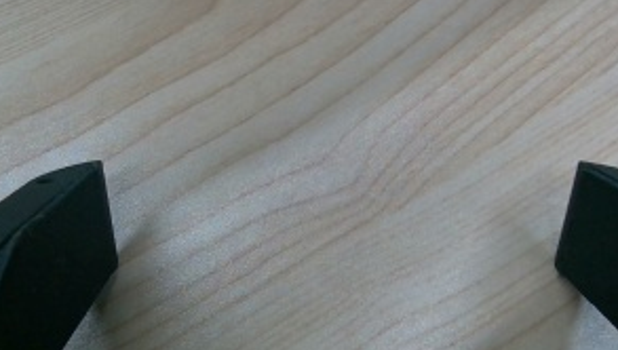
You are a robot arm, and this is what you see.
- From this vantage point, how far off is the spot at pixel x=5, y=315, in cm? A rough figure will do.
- 6 centimetres
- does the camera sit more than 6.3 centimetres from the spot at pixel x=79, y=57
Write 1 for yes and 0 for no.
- 1
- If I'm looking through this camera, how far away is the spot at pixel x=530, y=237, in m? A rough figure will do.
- 0.12 metres
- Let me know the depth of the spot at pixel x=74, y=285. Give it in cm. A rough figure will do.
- 8 centimetres
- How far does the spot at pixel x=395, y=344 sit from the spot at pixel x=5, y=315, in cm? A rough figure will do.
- 8 centimetres
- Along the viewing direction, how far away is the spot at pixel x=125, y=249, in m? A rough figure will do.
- 0.12 metres
